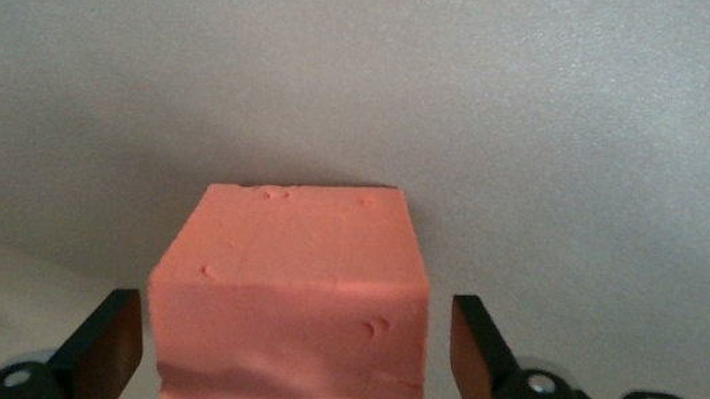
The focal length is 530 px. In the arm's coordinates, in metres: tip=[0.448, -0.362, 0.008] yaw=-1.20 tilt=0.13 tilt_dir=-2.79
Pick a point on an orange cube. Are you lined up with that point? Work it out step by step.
Orange cube: pixel (288, 312)
Spot straight below the gripper: (296, 321)
Error right in the picture ≈ 0.002 m
Error up in the picture ≈ 0.030 m
Picture right, in the arm's axes = (cos(yaw), sin(yaw)) = (cos(-1.20), sin(-1.20)) = (0.362, -0.932)
Picture up, in the arm's axes = (-sin(yaw), cos(yaw)) = (0.932, 0.362)
Move = error right × picture right + error up × picture up = 0.002 × (0.362, -0.932) + 0.030 × (0.932, 0.362) = (0.029, 0.009) m
Goal = tip + move = (0.448, -0.362) + (0.029, 0.009) = (0.477, -0.353) m
Distance to move = √(0.029² + 0.009²) = 0.030 m
Lined up (within 0.02 m)? 0.030 ≥ 0.02, so no
